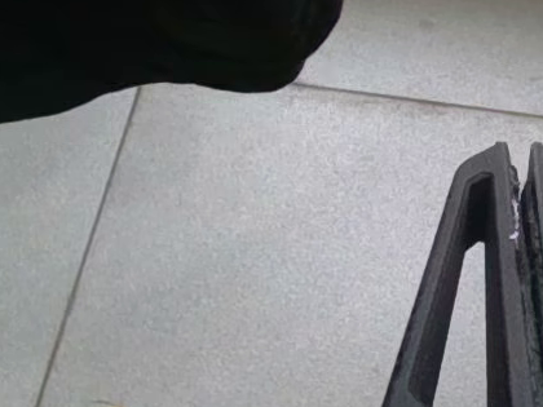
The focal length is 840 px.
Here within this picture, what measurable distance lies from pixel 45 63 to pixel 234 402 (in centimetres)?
51.6

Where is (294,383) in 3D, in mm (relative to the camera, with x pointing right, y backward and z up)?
(20, -692, -145)

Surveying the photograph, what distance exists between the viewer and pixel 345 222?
0.736 m

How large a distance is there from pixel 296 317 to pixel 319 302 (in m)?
0.022

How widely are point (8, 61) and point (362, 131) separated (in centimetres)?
56.8

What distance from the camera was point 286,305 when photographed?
71.7 cm

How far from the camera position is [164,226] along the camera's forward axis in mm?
763

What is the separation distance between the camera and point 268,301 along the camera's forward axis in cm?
72.1

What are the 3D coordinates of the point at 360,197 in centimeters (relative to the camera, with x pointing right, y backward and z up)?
(7.9, -74.1, 0.6)

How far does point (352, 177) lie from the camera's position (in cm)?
75.0

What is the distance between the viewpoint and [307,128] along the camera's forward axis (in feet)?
2.542

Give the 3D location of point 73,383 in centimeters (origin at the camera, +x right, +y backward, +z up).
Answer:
(-15.6, -72.5, -14.6)

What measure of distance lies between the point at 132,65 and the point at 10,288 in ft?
1.924

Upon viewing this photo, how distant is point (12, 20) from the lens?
0.669ft

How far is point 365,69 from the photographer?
2.582ft

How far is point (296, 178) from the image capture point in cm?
75.8
